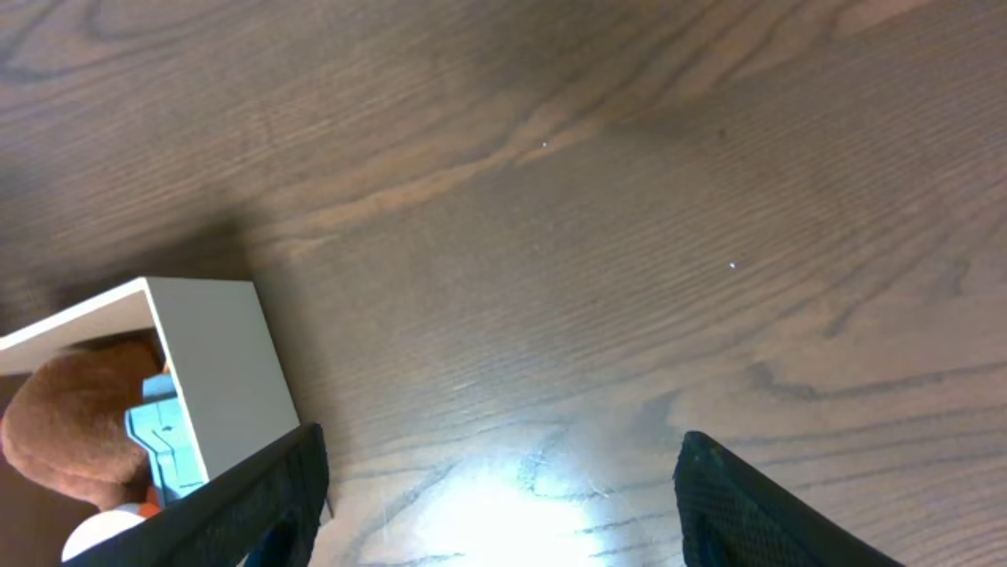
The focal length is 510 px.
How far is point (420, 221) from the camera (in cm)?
36.8
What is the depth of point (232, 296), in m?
0.35
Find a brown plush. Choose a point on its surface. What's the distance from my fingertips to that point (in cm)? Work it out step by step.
Where the fingertips would meet: pixel (497, 469), depth ≈ 9.5 cm
Brown plush: pixel (71, 449), depth ≈ 30.9 cm
Forward = object depth − fingertip depth = 30.9 − 9.5 = 21.4 cm
Right of the fingertips ≈ -26.1 cm
Down from the fingertips ≈ 6.8 cm
Total distance = √(forward² + right² + down²) = √(21.4² + (-26.1)² + 6.8²) = 34.4 cm
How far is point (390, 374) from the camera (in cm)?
36.6
